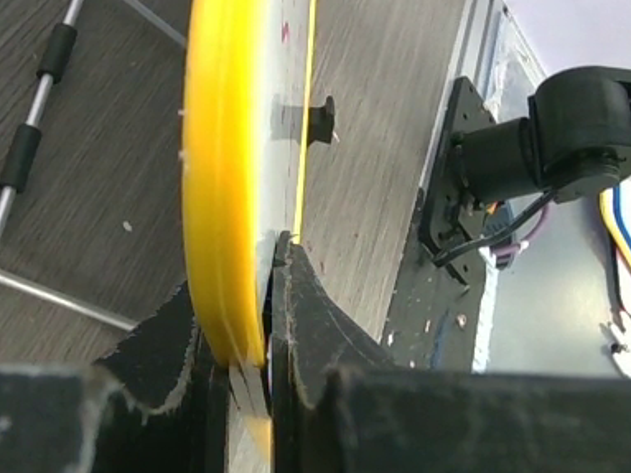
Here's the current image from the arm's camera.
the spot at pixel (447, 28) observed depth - 24.3 in.
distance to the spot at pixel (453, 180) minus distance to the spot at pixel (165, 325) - 17.2 in.
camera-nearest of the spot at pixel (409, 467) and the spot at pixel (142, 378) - The spot at pixel (409, 467).
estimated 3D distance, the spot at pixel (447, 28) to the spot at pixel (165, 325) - 23.0 in.
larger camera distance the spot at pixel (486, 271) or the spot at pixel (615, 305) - The spot at pixel (615, 305).
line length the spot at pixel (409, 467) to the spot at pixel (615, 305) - 34.8 in.
